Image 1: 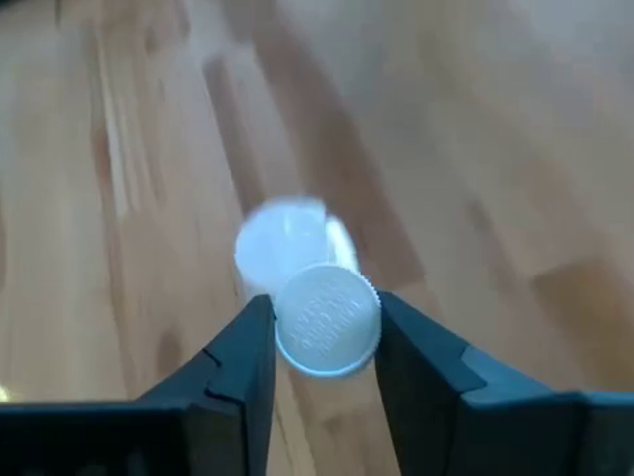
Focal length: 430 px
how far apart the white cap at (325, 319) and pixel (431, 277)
approximately 15.0 cm
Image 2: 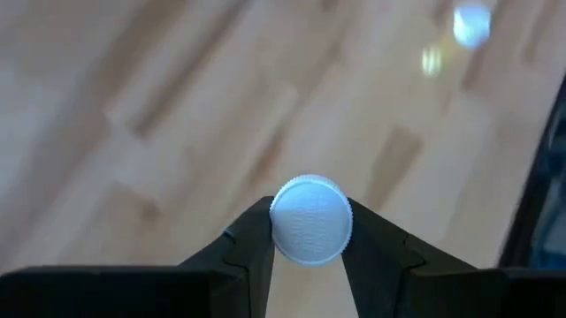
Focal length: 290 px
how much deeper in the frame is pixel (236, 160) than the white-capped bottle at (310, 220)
approximately 16.3 cm
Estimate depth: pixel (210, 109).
approximately 25.7 cm
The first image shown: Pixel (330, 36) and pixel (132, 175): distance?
approximately 17.8 cm
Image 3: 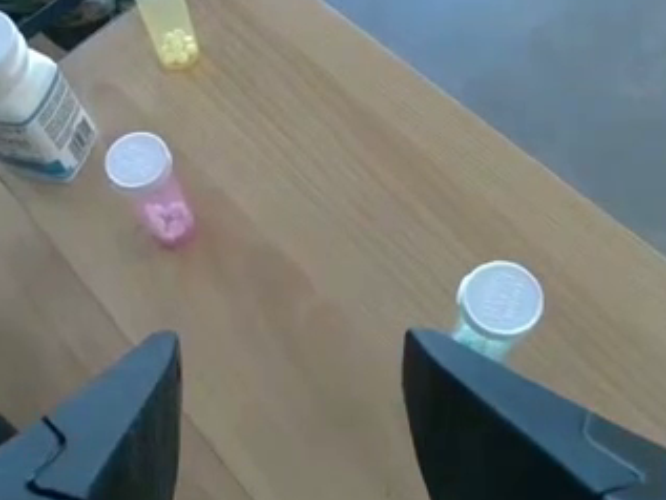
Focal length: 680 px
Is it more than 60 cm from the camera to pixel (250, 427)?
no
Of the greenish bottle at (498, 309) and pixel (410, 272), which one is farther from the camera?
pixel (410, 272)
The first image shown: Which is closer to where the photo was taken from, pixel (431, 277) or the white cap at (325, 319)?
the white cap at (325, 319)
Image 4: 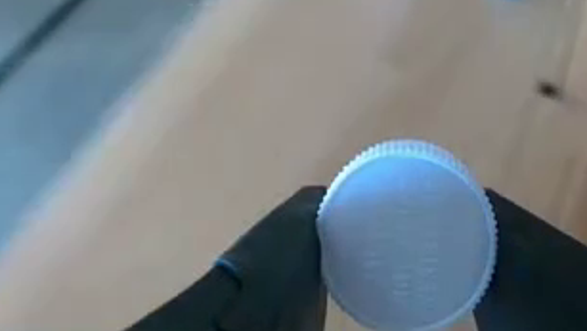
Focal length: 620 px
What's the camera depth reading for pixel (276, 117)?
approximately 31.0 cm
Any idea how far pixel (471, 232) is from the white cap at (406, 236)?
approximately 0.9 cm
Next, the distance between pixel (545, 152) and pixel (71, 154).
approximately 134.5 cm
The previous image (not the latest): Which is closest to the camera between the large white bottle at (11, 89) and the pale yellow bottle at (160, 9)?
the large white bottle
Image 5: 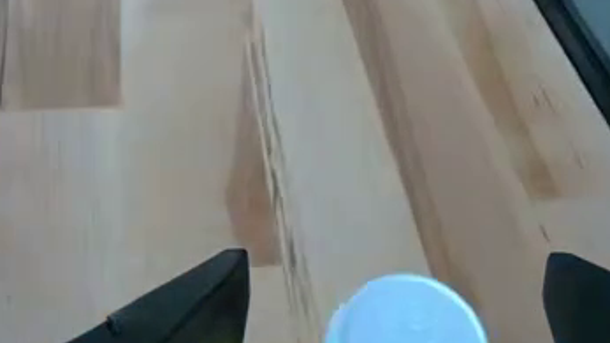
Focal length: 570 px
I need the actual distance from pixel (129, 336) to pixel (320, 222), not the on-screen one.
approximately 11.1 cm
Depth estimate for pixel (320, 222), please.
approximately 17.9 cm
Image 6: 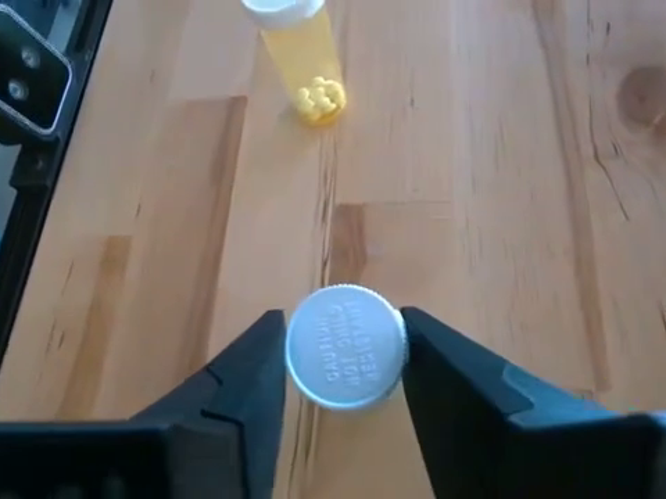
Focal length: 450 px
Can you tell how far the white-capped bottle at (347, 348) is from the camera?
approximately 9.6 cm
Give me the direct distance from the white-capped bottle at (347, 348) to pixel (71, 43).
approximately 23.7 cm
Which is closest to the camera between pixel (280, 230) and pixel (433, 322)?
pixel (433, 322)
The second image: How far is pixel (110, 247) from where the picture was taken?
approximately 22.6 cm
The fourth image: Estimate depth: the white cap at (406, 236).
approximately 8.9 cm
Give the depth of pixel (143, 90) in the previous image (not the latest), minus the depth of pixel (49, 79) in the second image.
-4.6 cm
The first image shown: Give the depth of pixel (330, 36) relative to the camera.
approximately 31.9 cm
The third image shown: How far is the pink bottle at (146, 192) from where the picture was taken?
approximately 26.8 cm
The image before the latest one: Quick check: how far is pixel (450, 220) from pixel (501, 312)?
approximately 3.4 cm
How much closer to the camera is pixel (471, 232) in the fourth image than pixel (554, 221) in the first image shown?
14.6 cm
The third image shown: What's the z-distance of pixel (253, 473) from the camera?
approximately 27.4 cm
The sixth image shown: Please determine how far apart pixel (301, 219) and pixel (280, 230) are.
approximately 0.9 cm
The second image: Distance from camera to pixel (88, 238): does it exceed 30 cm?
no
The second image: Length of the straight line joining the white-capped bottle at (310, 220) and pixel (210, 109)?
approximately 19.7 cm
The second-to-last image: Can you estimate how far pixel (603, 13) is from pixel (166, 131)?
approximately 210.1 cm
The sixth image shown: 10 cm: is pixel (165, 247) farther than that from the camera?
yes
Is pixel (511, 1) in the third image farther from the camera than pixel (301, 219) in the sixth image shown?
yes
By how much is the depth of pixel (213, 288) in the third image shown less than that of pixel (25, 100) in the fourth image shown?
140.0 cm
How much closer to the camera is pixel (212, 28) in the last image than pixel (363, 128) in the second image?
4.5 cm
